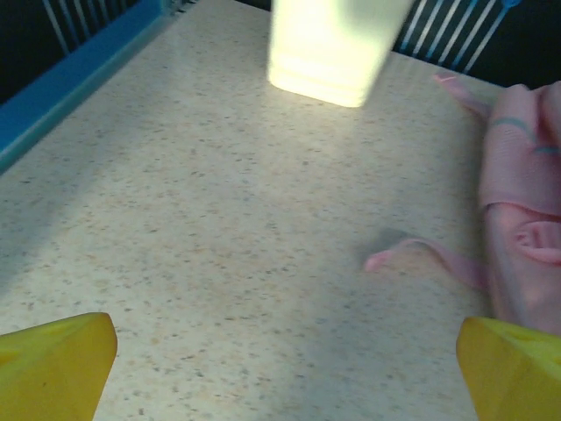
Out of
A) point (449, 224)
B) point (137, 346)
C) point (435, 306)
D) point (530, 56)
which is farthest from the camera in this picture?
point (530, 56)

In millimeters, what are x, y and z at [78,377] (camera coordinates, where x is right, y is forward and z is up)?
(-48, 80, -40)

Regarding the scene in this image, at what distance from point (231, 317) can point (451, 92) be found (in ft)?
1.238

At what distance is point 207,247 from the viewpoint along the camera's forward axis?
0.853ft

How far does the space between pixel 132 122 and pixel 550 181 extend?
37.2cm

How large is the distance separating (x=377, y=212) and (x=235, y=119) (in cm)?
16.6

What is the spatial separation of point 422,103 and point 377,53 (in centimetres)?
10.6

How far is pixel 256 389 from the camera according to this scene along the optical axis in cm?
21.0

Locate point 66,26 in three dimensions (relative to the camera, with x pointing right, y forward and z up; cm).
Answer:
(-23.2, 36.5, 19.8)

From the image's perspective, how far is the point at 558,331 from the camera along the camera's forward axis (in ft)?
0.686

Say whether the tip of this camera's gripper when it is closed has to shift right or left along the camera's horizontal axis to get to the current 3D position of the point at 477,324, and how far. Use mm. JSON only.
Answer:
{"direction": "right", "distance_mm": 48}

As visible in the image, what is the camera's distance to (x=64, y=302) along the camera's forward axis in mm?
225

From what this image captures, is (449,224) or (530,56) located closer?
(449,224)

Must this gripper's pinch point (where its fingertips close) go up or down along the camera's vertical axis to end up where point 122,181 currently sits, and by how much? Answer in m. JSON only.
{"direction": "up", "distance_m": 0.058}

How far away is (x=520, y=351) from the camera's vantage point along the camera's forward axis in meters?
0.070

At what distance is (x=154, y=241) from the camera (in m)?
0.257

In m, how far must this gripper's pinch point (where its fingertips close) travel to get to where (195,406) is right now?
0.146

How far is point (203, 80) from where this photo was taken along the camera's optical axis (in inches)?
14.62

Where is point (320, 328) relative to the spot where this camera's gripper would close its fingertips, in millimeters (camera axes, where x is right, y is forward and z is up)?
(26, 143, -48)

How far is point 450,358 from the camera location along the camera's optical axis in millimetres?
236

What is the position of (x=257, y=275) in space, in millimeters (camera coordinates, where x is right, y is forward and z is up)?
(-17, 253, -49)

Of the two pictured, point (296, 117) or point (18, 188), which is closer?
point (18, 188)

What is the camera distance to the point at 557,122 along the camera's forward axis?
1.009ft

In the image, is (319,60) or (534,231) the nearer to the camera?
(534,231)

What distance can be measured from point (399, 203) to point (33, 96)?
36.9cm

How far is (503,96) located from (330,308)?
27.8cm

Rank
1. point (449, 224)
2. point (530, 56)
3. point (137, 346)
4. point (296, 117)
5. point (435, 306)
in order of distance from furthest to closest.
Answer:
point (530, 56)
point (296, 117)
point (449, 224)
point (435, 306)
point (137, 346)
